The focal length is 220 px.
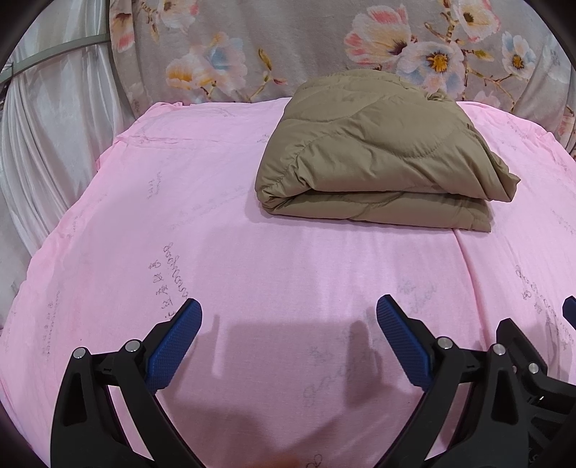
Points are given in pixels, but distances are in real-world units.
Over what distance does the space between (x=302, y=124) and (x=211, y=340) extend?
19.8 centimetres

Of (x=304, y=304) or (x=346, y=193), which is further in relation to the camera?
(x=346, y=193)

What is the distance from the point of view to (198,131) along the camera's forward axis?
40.7 cm

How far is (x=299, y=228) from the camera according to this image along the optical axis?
194 mm

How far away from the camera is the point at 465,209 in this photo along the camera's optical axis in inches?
5.94

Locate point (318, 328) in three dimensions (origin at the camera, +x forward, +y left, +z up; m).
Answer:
(0.127, -0.019, -0.058)

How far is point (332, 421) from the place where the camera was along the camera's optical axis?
3.28 inches

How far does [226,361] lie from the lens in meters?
0.117

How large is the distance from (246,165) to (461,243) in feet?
0.930

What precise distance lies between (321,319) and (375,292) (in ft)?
0.135

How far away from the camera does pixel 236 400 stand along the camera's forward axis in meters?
0.097

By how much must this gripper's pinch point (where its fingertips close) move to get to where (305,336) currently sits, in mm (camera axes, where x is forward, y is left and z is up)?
(-7, -11, -28)

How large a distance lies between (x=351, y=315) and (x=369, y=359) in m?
0.031

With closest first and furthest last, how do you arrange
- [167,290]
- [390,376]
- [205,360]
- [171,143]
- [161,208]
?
[390,376] < [205,360] < [167,290] < [161,208] < [171,143]

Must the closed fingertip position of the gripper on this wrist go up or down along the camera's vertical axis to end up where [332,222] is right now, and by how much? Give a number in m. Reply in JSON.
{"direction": "up", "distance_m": 0.045}

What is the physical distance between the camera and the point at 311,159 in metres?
0.169

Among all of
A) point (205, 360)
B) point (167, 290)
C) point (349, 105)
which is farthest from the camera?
point (349, 105)

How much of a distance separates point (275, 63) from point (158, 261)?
54.8 centimetres

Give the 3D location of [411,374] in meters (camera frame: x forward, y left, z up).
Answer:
(0.064, -0.048, -0.055)

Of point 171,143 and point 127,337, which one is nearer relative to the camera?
point 127,337

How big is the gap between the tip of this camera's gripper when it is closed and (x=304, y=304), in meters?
0.019

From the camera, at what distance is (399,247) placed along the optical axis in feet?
0.529

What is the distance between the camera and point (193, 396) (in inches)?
3.88

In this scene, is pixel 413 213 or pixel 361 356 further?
pixel 413 213

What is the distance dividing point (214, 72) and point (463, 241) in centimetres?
67.9

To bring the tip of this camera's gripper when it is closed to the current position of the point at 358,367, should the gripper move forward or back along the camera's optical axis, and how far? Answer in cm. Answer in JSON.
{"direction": "back", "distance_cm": 2.6}

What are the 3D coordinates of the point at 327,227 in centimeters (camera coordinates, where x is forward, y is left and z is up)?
(19.0, -3.4, 0.5)
